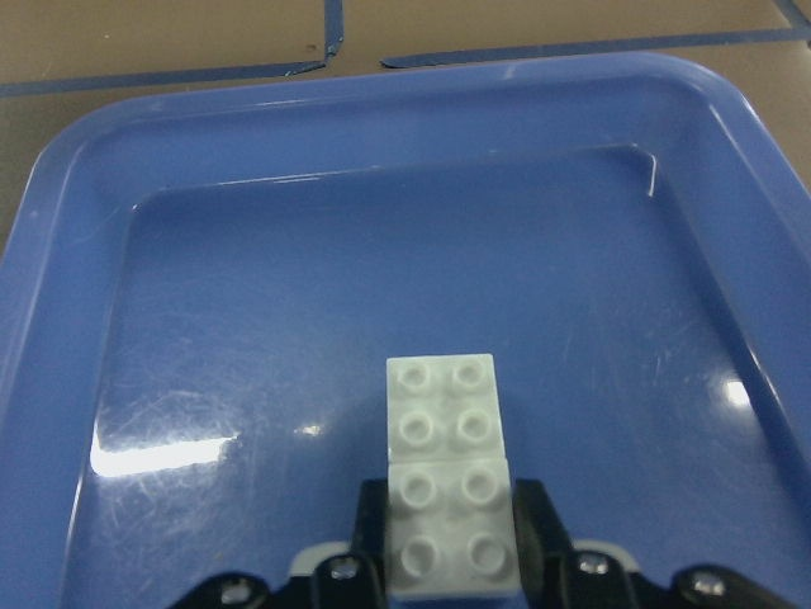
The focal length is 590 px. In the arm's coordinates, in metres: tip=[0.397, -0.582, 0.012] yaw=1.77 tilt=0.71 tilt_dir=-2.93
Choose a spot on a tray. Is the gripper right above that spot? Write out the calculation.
Tray: pixel (226, 254)
Spot straight below the gripper: (452, 520)
Error right in the image ≈ -0.080 m
Error up in the image ≈ 0.103 m
Image right, in the arm's axes = (cos(yaw), sin(yaw)) = (cos(1.77), sin(1.77)) = (-0.198, 0.980)
Image up, in the arm's axes = (-sin(yaw), cos(yaw)) = (-0.980, -0.198)
Move = error right · image right + error up · image up = -0.080 · (-0.198, 0.980) + 0.103 · (-0.980, -0.198) = (-0.085, -0.099) m
New position = tip + move = (0.397, -0.582) + (-0.085, -0.099) = (0.312, -0.681) m
Distance to move = √((-0.085)² + (-0.099)²) = 0.130 m
Lined up (within 0.02 m)? 0.130 ≥ 0.02, so no
